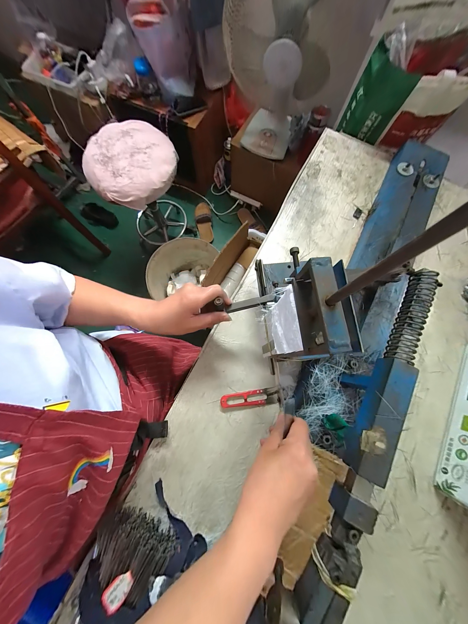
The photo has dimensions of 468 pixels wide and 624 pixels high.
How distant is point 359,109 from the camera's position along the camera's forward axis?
498 mm

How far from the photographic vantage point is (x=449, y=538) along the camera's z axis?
32.3 centimetres

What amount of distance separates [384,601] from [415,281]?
0.48 meters

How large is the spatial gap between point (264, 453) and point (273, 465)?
0.02m

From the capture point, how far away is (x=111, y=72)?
0.85 metres

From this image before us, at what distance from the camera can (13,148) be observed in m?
0.70

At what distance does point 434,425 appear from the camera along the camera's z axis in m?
0.37

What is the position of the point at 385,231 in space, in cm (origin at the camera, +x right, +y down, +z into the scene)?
(29.6, -15.8, 39.3)

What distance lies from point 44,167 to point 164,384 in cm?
154.9

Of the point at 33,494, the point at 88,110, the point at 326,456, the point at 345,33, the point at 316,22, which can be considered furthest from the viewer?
the point at 88,110

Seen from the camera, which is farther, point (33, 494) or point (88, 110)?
point (88, 110)

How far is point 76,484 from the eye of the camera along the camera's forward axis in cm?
21.4

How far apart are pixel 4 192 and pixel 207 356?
91.2 centimetres

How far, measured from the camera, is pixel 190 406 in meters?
0.36

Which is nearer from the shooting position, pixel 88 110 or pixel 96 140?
pixel 96 140

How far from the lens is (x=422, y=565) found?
0.32 meters

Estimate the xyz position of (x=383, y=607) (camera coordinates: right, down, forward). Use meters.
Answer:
(0.227, 0.447, 0.305)

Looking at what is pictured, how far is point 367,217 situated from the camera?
458 mm

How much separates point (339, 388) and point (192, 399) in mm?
248

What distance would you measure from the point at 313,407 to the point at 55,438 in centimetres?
31.2

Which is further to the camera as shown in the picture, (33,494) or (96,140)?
(96,140)

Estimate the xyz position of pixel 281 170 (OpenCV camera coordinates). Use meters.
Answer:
(0.234, -0.705, 1.003)

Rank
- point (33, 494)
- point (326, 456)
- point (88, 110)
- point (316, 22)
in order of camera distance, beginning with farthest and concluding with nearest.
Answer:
1. point (88, 110)
2. point (316, 22)
3. point (326, 456)
4. point (33, 494)
